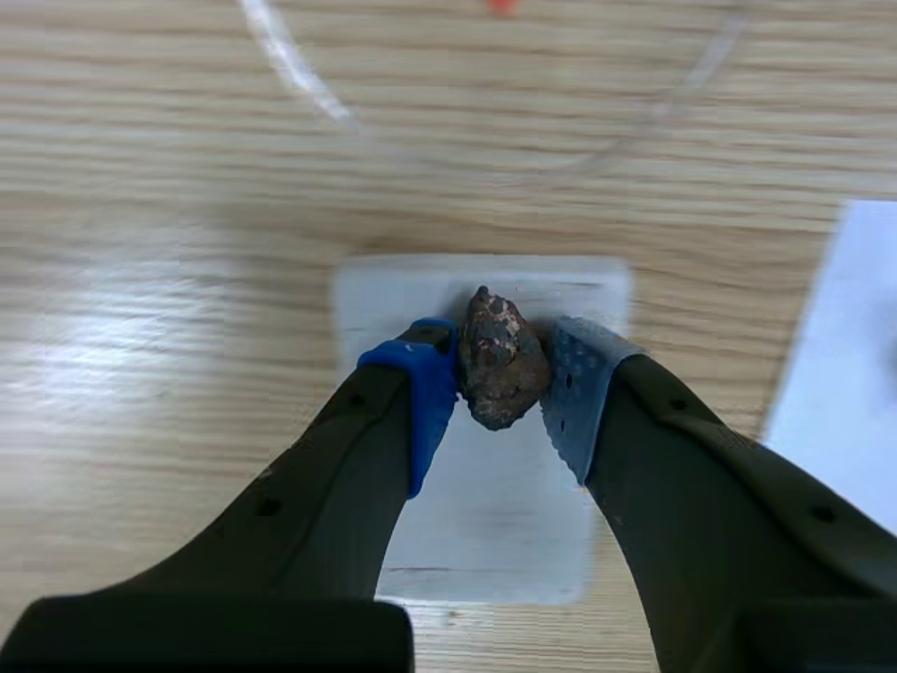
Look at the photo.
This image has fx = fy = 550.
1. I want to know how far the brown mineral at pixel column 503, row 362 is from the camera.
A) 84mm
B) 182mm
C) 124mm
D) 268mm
C
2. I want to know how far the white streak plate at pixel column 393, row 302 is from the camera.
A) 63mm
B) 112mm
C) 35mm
B
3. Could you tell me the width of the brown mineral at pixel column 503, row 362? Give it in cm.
2.0cm
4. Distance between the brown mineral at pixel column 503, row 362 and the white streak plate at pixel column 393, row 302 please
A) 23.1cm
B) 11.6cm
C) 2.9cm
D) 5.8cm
C
